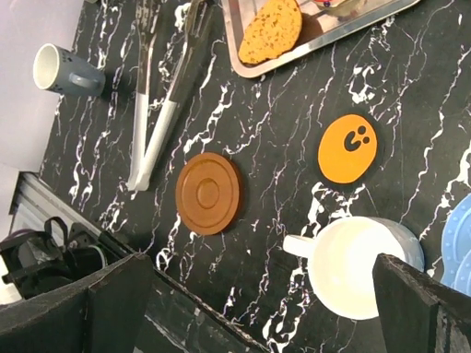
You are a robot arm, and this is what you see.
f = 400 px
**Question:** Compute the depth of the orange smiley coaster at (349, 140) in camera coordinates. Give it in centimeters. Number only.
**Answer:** 44

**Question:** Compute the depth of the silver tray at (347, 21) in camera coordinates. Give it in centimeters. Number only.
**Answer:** 44

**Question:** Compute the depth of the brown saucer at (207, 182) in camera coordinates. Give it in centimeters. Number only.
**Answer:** 53

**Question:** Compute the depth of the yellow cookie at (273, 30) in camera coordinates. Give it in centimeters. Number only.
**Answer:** 46

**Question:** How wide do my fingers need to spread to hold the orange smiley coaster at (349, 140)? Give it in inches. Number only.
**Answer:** 3

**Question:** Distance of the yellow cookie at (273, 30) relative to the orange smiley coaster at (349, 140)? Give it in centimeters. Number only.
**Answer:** 16

